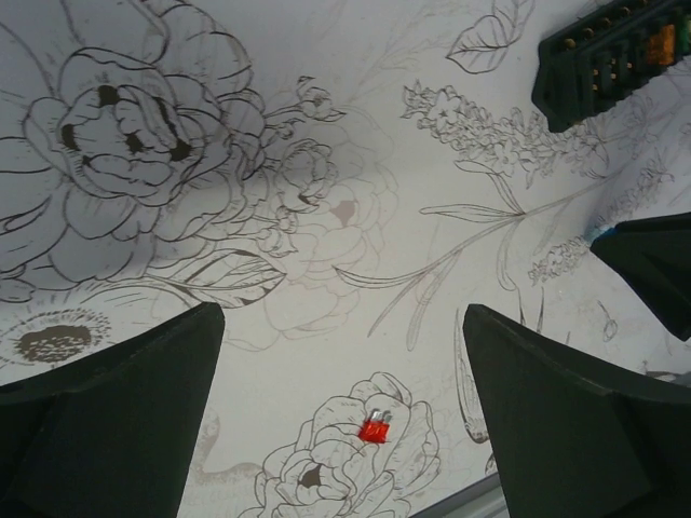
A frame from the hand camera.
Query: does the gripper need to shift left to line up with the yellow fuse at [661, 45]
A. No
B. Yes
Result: A. No
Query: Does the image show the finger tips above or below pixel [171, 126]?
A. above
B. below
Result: B. below
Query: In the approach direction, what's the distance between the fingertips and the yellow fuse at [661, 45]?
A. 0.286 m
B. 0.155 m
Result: B. 0.155 m
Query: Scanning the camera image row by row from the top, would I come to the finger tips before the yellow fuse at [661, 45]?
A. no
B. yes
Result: A. no
